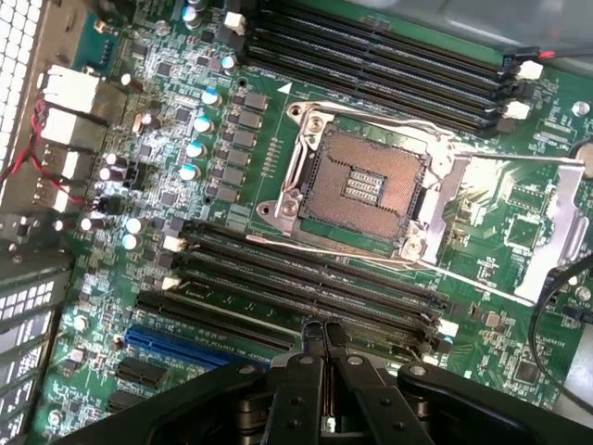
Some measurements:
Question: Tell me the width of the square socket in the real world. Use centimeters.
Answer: 5.8

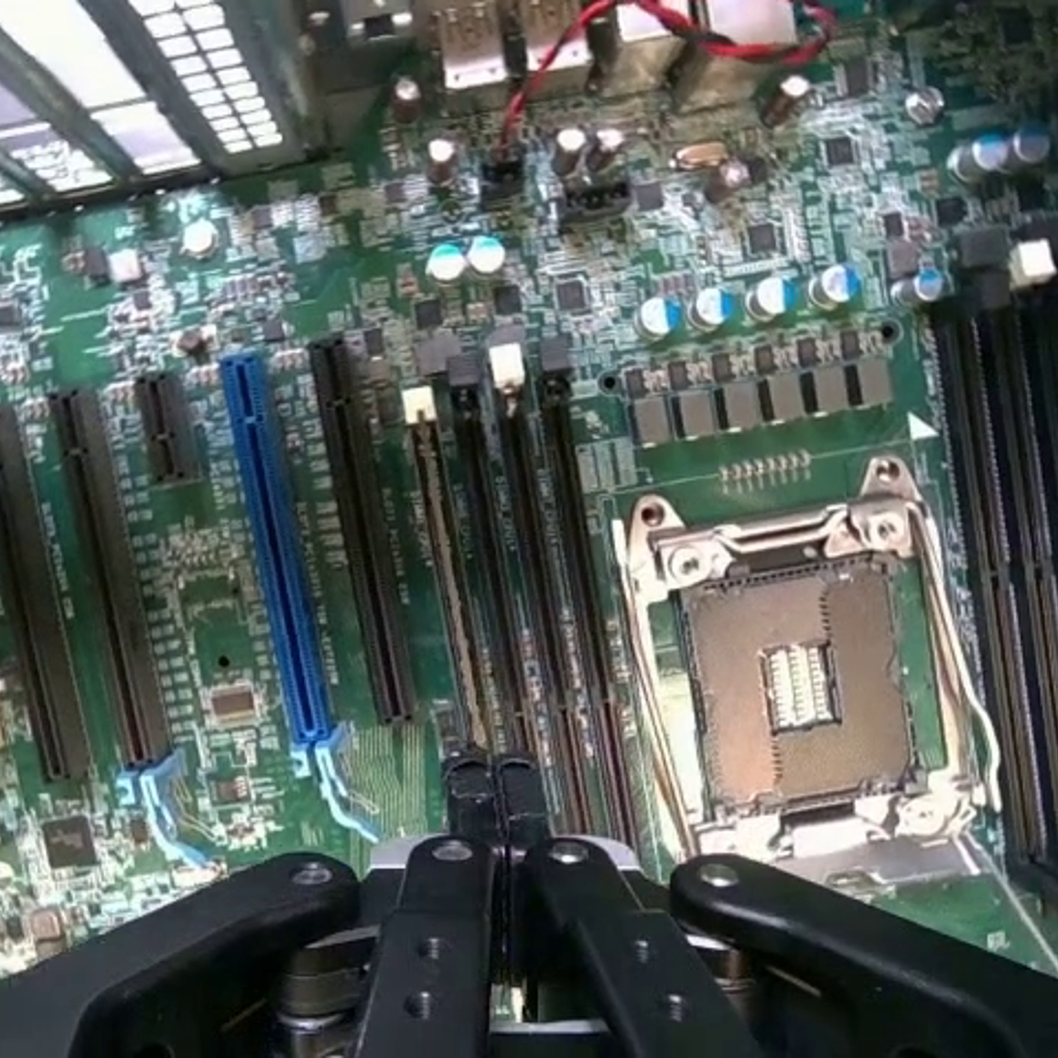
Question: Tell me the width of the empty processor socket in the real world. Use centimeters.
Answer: 4.8

